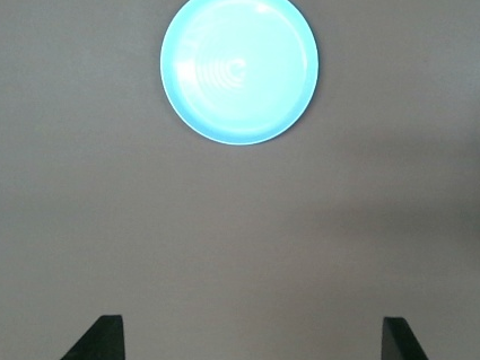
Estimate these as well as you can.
Question: What's the planar correction from the current tool axis to the light blue plate seen at 241,62, in centimeters?
Answer: 3.7 cm left / 16.6 cm up.

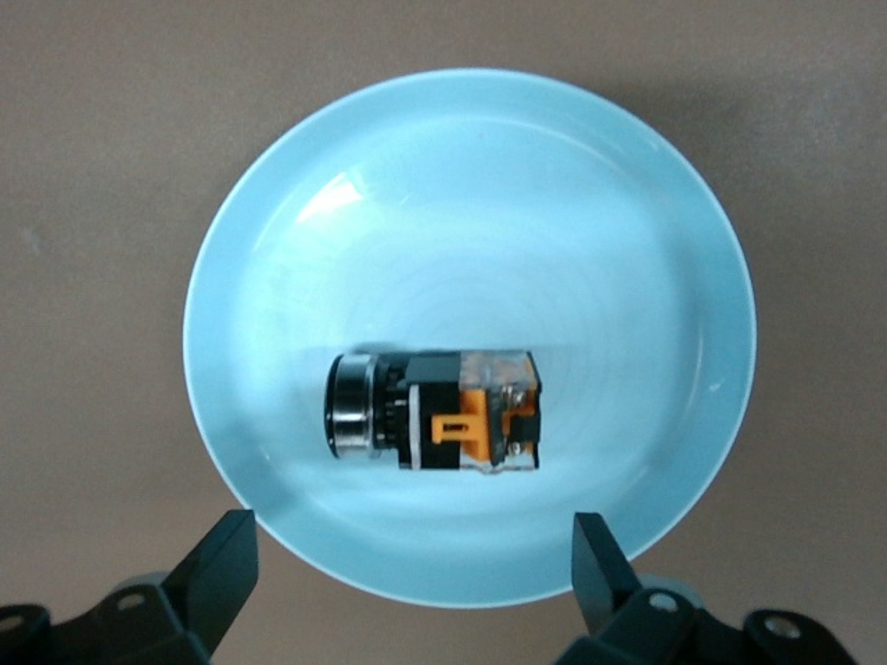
Question: What's the planar correction from the current tool axis to the orange switch seen at 433,410, in centimeters?
Answer: 0.6 cm right / 4.1 cm up.

